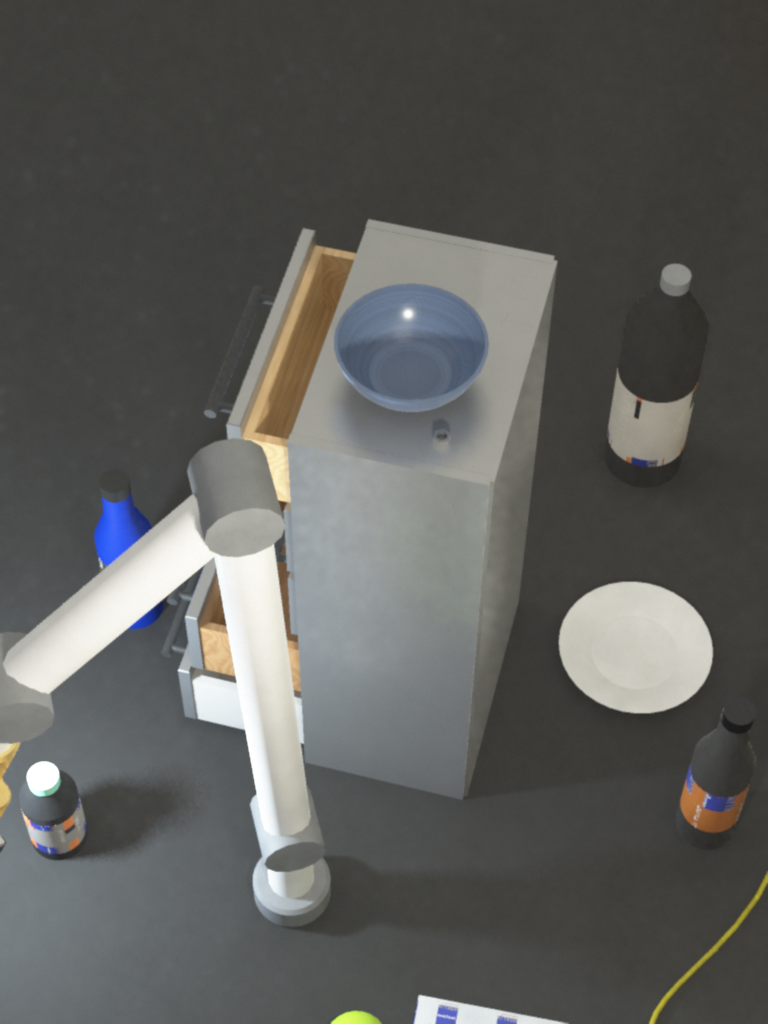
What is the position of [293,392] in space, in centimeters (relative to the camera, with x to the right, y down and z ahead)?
(-8.1, -10.7, 178.4)

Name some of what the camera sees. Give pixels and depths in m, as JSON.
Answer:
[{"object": "bottle", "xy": [53, 812], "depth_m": 1.929}, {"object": "plate", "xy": [635, 647], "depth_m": 2.146}]

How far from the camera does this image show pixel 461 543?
167.2 centimetres

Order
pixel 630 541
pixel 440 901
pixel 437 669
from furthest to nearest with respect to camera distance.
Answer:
pixel 630 541
pixel 440 901
pixel 437 669

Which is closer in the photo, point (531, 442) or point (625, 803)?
point (531, 442)

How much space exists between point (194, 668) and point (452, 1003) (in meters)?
0.421

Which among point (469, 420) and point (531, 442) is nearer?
point (469, 420)

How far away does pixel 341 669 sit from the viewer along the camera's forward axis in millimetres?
1894

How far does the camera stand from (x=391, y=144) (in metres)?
2.585

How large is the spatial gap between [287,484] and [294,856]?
0.373 meters

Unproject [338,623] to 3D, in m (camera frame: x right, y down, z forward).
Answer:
(-0.042, 0.102, 1.828)

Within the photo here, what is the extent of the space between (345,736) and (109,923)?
29.5 cm

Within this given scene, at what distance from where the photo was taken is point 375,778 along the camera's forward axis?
80.98 inches

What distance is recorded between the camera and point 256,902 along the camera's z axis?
6.453ft

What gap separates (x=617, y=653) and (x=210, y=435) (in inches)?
21.18

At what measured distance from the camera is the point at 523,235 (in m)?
2.495

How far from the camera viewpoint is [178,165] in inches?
100.82

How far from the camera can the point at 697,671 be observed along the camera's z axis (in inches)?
83.41
